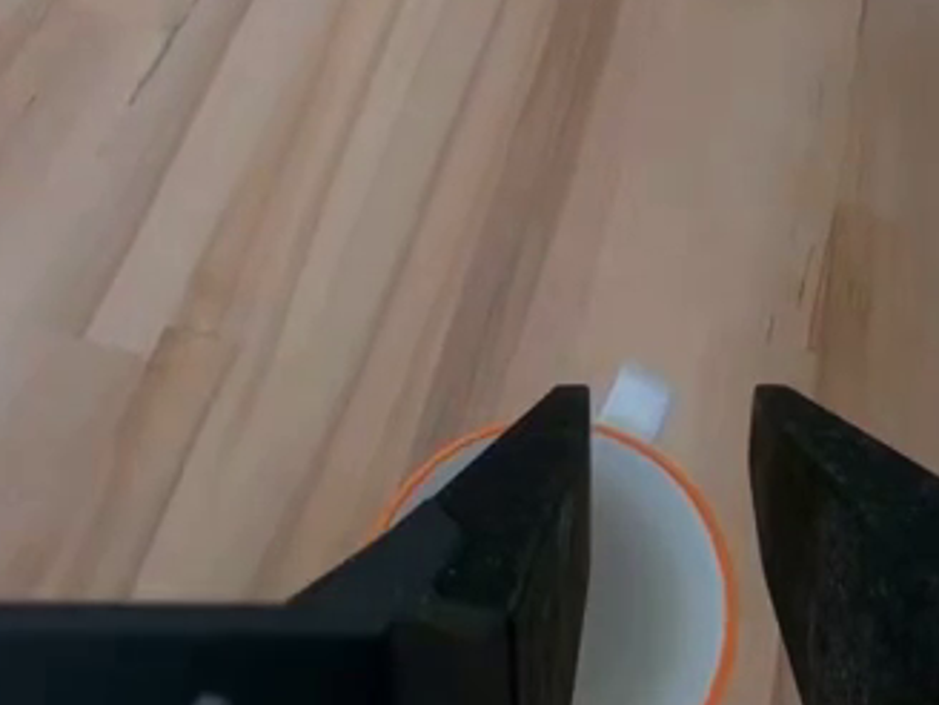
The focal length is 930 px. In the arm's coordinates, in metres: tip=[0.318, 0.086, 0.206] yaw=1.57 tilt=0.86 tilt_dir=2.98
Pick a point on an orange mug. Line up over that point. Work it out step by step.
Orange mug: pixel (639, 594)
Going straight down, the gripper lands at: (512, 656)
Gap right in the image ≈ 0.020 m
Gap up in the image ≈ 0.003 m
Image right, in the arm's axes = (cos(yaw), sin(yaw)) = (cos(1.57), sin(1.57)) = (0.001, 1.000)
Image up, in the arm's axes = (-sin(yaw), cos(yaw)) = (-1.000, 0.001)
Move = gap right · image right + gap up · image up = 0.020 · (0.001, 1.000) + 0.003 · (-1.000, 0.001) = (-0.003, 0.020) m
Goal = tip + move = (0.318, 0.086) + (-0.003, 0.020) = (0.315, 0.106) m
Distance to move = √((-0.003)² + 0.020²) = 0.02022 m
Lined up before the move (within 0.02 m)? 0.02022 ≥ 0.02, so no
